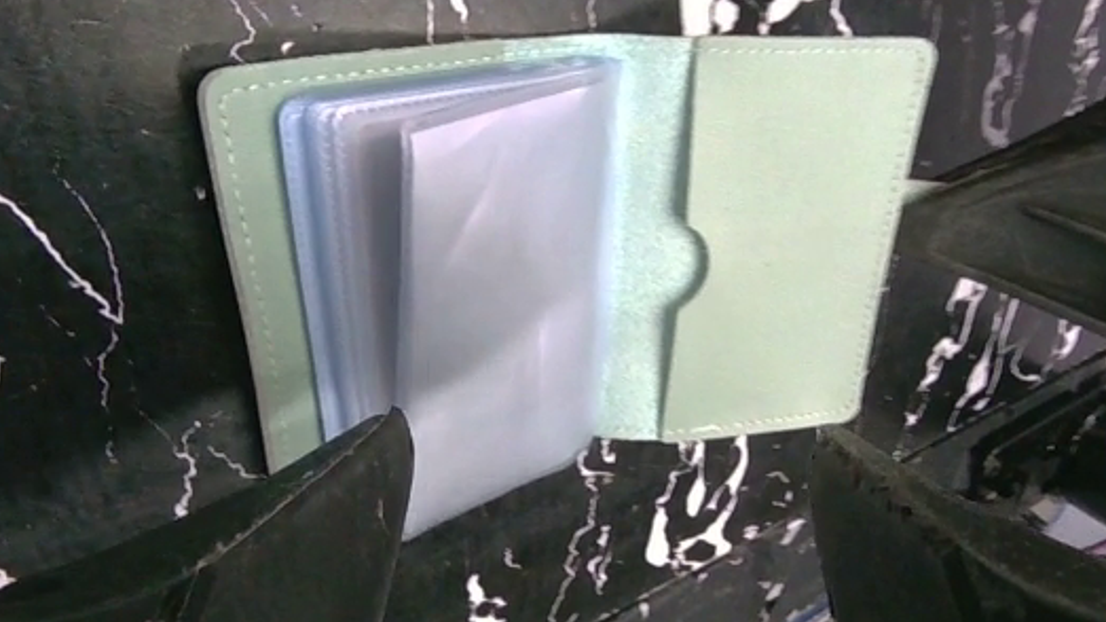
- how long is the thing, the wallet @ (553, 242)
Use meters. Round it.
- 0.15 meters
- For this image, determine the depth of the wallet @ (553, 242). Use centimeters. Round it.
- 18 centimeters
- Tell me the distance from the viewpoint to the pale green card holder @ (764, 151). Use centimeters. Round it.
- 19 centimeters
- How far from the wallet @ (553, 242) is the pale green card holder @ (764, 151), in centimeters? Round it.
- 5 centimeters
